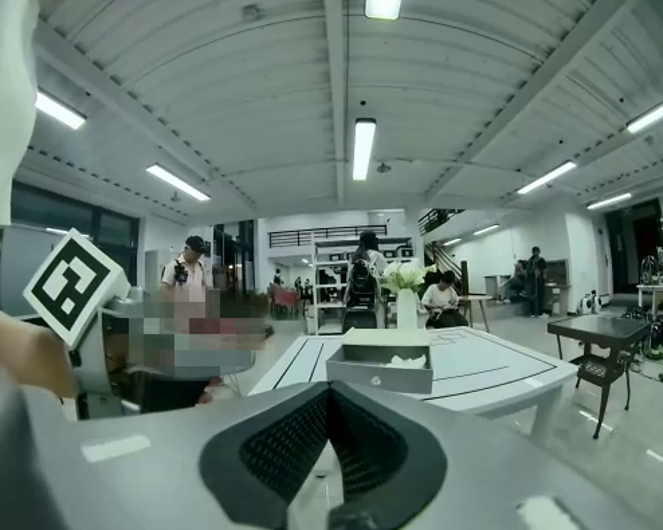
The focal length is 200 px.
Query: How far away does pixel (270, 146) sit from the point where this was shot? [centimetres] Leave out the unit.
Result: 248.1
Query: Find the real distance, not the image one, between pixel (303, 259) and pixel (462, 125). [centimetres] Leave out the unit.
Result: 354.2
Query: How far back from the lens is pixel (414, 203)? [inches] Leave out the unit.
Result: 159.3
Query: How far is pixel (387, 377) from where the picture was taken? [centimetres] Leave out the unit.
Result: 37.9
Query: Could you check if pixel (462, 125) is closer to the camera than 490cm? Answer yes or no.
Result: Yes
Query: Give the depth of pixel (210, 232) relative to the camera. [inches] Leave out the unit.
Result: 173.4
